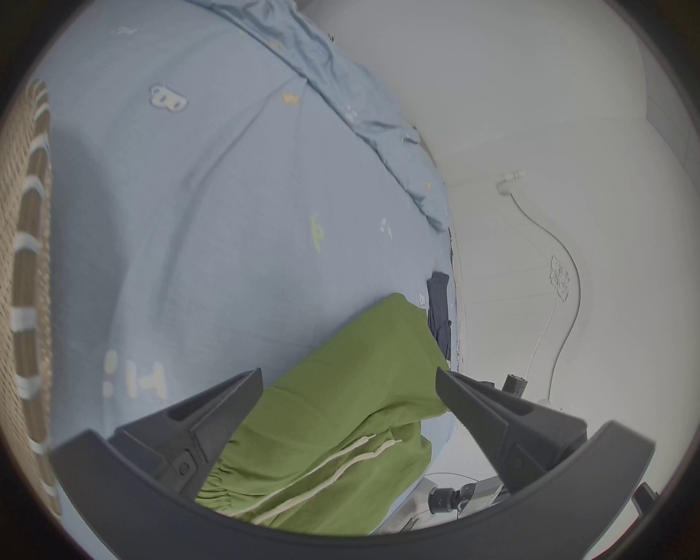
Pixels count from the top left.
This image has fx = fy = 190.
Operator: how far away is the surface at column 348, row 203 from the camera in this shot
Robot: 30.0 cm.
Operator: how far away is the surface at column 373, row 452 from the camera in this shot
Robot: 19.4 cm.
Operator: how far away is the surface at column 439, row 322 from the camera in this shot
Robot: 56.7 cm.
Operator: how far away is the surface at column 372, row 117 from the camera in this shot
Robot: 37.1 cm.
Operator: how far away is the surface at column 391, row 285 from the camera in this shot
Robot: 36.7 cm.
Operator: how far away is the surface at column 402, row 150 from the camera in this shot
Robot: 47.7 cm.
